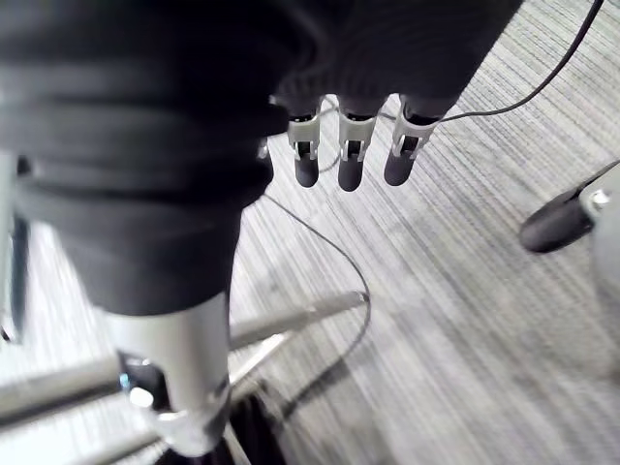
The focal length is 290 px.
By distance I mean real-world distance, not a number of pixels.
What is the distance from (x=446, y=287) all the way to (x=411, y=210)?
15.9 centimetres

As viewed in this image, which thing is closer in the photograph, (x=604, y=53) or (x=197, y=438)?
(x=197, y=438)

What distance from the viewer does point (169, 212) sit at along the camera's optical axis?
0.057 m

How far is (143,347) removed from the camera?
0.103 m

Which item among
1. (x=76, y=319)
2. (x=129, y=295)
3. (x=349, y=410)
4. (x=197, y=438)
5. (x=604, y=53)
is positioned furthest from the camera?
(x=76, y=319)

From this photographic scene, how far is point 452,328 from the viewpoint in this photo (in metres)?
0.529

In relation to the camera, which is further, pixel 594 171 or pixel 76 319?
pixel 76 319

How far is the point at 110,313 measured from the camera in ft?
0.294

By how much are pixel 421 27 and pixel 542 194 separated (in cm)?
55.5

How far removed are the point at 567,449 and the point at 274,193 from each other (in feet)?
2.423

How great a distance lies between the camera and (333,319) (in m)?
0.651

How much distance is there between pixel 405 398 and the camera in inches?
22.19

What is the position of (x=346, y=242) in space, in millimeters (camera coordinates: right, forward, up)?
(97, 648, 2)

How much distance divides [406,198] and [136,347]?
567mm

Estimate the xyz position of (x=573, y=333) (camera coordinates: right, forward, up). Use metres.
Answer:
(0.416, 0.444, -0.139)

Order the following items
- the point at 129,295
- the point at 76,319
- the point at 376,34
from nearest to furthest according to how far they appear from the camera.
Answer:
the point at 376,34
the point at 129,295
the point at 76,319

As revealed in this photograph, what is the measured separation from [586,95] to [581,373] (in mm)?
432

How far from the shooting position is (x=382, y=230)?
1.993 feet

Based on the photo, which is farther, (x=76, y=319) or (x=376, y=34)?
(x=76, y=319)

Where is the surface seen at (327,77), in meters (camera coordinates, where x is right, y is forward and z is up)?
(0.006, 0.071, 0.040)

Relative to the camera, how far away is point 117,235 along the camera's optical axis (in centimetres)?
5.9

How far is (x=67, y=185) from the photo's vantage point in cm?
5.4

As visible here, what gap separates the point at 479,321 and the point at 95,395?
550 mm
